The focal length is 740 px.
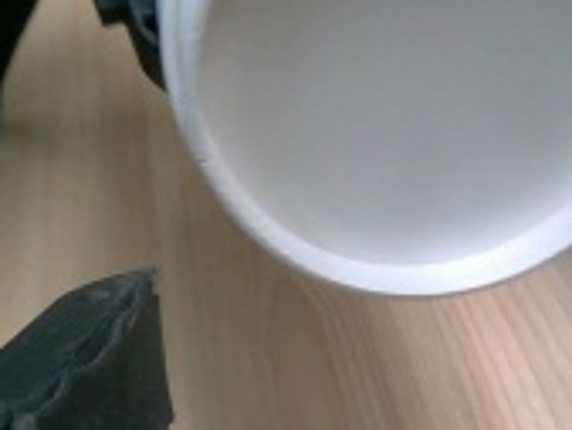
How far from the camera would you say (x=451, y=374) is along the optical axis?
246mm

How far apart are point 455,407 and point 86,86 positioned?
0.28 m

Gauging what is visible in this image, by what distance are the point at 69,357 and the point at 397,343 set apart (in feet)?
0.64

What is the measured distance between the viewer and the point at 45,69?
1.446 ft

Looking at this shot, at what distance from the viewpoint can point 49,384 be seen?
71 mm

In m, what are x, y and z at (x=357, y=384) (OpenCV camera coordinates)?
(0.025, 0.059, 0.253)

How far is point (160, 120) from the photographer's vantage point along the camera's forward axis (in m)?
0.38

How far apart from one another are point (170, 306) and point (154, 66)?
162 mm

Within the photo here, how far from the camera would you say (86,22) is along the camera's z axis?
18.28 inches

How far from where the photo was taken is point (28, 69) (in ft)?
1.46

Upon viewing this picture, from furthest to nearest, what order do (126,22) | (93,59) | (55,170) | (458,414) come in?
(93,59)
(55,170)
(458,414)
(126,22)

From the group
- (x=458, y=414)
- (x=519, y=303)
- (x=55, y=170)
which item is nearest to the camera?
(x=458, y=414)

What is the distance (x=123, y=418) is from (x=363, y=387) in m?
0.18

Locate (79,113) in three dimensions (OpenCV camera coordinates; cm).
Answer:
(-10.5, -5.2, 40.4)

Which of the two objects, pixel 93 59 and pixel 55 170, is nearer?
pixel 55 170

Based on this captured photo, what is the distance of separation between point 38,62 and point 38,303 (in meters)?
0.18

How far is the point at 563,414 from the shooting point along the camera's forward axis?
22.5 cm

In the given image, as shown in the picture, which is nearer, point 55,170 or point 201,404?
point 201,404

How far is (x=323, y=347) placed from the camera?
0.27m

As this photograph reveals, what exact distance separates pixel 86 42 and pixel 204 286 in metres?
0.21

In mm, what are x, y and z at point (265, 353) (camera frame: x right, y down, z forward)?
(-7, 51, 273)

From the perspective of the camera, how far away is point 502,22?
10.2 cm

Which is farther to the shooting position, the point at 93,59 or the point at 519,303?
the point at 93,59
